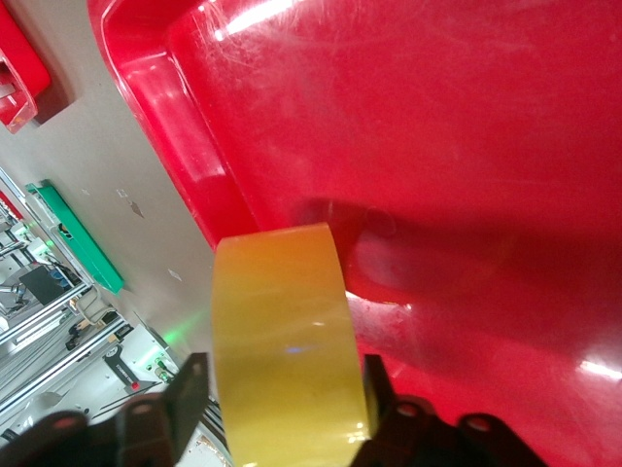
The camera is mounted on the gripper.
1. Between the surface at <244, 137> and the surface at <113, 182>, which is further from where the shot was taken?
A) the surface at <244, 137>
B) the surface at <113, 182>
B
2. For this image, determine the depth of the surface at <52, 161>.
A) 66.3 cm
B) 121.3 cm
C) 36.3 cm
A
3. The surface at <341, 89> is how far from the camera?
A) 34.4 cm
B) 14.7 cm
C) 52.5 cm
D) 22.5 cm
B
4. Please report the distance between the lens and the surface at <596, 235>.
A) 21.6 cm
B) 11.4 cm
B
